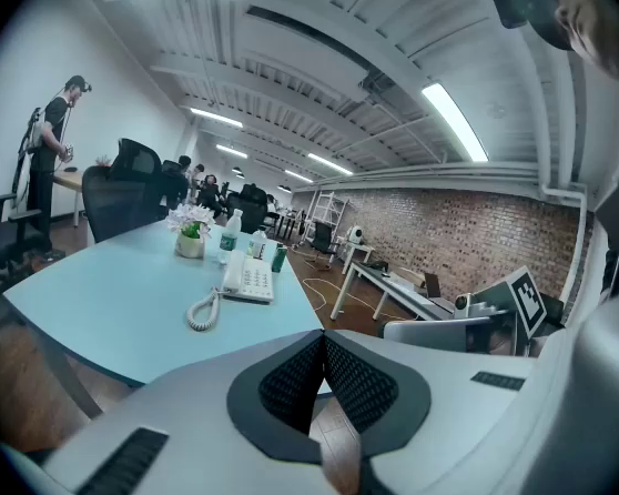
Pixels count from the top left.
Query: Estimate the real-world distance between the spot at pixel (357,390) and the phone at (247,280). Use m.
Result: ~0.53m
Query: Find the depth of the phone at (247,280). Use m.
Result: ~0.54m
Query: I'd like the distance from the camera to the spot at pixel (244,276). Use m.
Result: ~0.55m
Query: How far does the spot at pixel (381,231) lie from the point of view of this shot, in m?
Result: ~3.68m
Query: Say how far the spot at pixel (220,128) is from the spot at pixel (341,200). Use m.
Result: ~4.15m
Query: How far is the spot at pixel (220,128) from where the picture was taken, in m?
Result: ~3.84m
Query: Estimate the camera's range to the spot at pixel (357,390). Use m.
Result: ~0.07m
